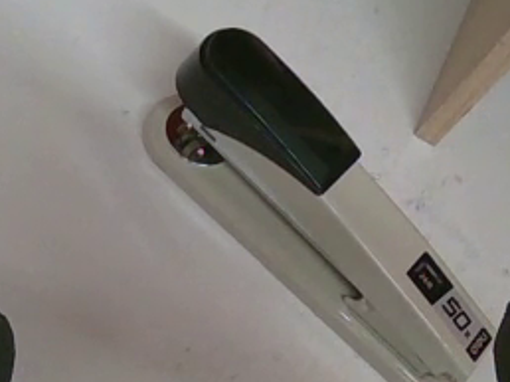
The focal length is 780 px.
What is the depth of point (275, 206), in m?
0.278
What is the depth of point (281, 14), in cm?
34.9
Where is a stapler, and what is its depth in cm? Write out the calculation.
Pixel: (246, 139)
Opposite edges: (179, 71), (474, 366)
Size in the image = sqrt((474 - 179)^2 + (366 - 71)^2) = 417 px
True size: about 14.1 cm
Distance = focal length * true size / size in the image = 780 * 14.1 / 417 = 26.4 cm
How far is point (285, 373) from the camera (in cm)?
27.5
